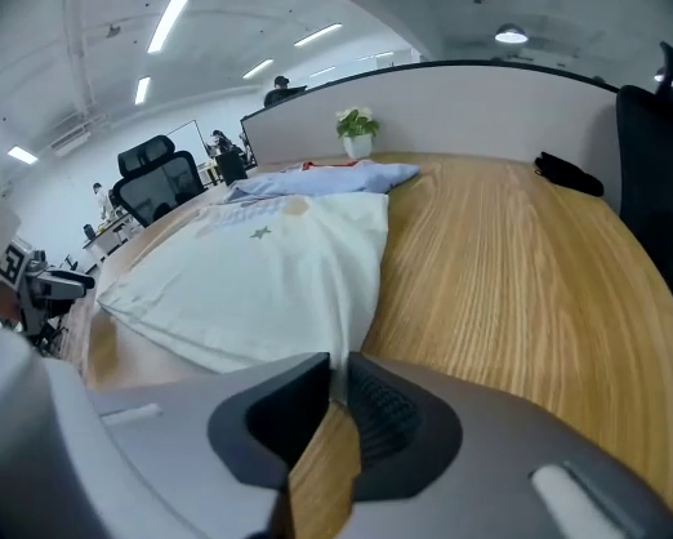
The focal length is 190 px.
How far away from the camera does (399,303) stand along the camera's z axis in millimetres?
137

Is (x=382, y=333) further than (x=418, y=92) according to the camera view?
No

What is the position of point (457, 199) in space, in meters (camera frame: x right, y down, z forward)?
(0.169, -0.097, 0.236)

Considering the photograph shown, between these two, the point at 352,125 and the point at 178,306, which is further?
the point at 352,125

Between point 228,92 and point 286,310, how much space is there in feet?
22.521

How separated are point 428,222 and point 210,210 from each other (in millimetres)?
435

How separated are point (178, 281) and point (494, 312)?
12.08 inches

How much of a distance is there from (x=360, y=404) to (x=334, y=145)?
73.8 cm

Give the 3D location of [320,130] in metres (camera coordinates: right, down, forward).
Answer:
(-0.060, -0.497, 0.605)

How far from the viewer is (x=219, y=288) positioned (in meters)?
0.169

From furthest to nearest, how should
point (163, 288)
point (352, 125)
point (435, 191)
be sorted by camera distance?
point (352, 125)
point (435, 191)
point (163, 288)

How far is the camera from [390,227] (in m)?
0.213

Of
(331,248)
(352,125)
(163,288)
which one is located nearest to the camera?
(331,248)

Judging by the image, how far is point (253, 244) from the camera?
215 mm

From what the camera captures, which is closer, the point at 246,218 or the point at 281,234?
the point at 281,234

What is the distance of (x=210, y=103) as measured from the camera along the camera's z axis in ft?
12.177

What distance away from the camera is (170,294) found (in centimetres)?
18.0

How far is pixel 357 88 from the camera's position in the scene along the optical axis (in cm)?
44.1

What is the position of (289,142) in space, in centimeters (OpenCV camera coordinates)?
(-19.9, -52.6, 70.7)

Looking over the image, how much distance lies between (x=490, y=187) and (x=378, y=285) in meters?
0.283

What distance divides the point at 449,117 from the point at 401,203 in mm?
383

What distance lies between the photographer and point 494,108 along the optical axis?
301 mm

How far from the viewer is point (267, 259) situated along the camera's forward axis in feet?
0.598
